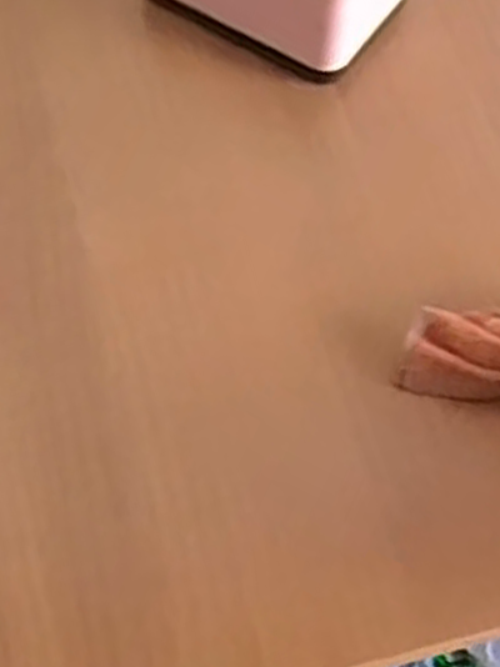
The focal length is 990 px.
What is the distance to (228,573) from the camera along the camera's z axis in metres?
0.50

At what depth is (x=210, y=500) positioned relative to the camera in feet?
1.71

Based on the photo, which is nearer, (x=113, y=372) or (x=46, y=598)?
(x=46, y=598)

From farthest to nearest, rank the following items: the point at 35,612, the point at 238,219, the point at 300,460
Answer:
1. the point at 238,219
2. the point at 300,460
3. the point at 35,612

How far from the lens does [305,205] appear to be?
621 millimetres

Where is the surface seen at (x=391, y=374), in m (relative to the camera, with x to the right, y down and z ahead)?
(0.080, 0.023, 0.558)

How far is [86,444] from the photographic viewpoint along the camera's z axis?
532 millimetres

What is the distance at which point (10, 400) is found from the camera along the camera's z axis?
541 millimetres

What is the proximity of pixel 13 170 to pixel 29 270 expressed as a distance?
0.07 m

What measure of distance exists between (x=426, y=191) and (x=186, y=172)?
0.493 feet

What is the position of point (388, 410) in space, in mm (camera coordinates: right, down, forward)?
(77, 43, 548)

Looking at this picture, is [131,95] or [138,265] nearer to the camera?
[138,265]

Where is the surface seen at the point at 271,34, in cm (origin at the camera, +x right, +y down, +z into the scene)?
(1.4, -19.1, 64.7)

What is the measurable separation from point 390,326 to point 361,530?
0.401ft

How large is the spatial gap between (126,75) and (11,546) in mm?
319

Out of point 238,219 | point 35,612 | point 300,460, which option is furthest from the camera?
point 238,219

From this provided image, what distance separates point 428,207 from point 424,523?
0.676ft

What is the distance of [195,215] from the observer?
23.76 inches

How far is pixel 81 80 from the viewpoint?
2.142ft

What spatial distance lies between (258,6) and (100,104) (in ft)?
0.38

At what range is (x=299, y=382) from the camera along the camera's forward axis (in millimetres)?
558

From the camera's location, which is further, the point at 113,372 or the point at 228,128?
the point at 228,128

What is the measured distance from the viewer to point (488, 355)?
0.53 metres
